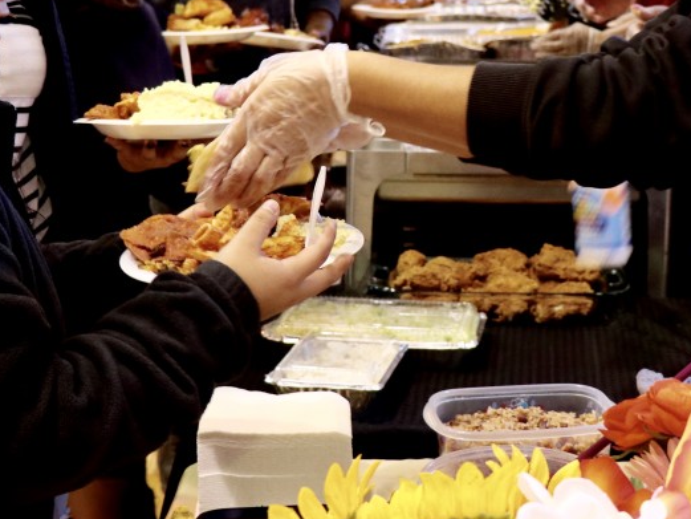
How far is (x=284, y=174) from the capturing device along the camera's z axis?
1490 millimetres

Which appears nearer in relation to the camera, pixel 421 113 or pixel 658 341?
pixel 421 113

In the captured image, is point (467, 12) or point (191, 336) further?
point (467, 12)

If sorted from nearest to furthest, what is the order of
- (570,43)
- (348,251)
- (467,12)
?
(348,251) → (570,43) → (467,12)

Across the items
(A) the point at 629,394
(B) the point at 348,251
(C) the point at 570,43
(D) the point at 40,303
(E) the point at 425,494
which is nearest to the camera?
(E) the point at 425,494

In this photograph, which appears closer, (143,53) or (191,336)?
(191,336)

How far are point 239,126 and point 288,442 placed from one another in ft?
1.20

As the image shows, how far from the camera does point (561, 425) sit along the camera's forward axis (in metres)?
1.75

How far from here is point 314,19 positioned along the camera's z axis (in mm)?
4048

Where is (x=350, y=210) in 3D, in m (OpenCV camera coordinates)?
(0.01, -0.09, 2.62)

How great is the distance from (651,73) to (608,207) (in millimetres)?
1372

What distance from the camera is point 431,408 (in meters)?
1.79

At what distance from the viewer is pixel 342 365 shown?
2.08 metres

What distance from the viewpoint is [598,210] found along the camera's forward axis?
2613mm

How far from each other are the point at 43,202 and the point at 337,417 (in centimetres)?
96

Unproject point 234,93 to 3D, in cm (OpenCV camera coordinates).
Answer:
(-12, -18, 147)

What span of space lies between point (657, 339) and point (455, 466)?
2.86ft

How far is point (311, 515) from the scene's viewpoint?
884mm

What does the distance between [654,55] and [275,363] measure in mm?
1176

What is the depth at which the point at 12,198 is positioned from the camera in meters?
1.43

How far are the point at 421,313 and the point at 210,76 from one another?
1.35 meters

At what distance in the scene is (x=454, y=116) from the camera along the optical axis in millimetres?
1323

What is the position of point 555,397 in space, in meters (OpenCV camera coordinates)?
(0.29, 0.19, 1.86)
